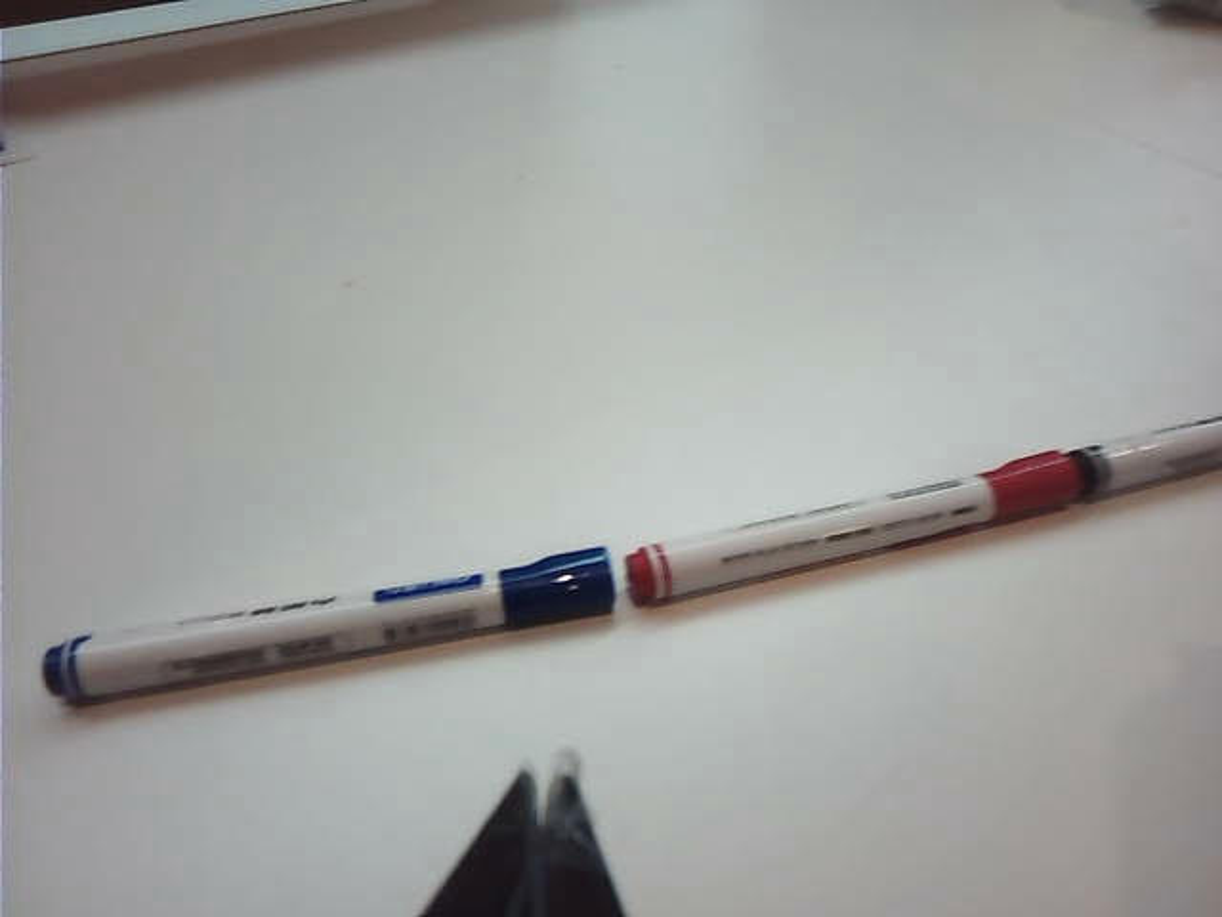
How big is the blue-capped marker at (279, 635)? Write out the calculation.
Real size: about 14.2 cm
Edge pixels: (45, 676), (611, 579)
Apparent size = sqrt((611 - 45)^2 + (676 - 579)^2) = 574 px
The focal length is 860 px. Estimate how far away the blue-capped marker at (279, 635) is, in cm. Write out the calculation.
Distance from the camera = focal length * real size / apparent size = 860 * 14.2 / 574 = 21.3 cm
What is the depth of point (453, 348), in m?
0.332
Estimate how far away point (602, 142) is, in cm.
46.8
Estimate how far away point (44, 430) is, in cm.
29.5
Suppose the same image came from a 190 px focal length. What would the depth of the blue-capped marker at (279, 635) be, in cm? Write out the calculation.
Distance from the camera = focal length * real size / apparent size = 190 * 14.2 / 574 = 4.7 cm
